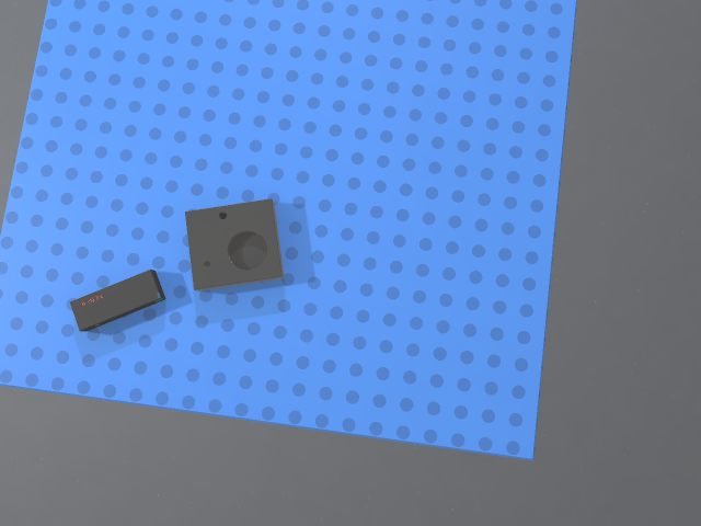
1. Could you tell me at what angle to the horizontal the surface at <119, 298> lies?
Approximately 0°
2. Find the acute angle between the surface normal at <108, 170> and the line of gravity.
Approximately 0°
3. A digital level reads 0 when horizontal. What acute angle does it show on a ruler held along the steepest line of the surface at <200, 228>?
Approximately 0°
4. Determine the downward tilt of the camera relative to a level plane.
Approximately 83°
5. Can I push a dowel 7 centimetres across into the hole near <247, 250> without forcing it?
No
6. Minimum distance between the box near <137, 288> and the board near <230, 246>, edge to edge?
Approximately 3 centimetres
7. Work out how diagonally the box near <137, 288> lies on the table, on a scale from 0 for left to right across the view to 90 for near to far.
Approximately 22°
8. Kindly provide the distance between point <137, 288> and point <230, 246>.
Approximately 9 centimetres
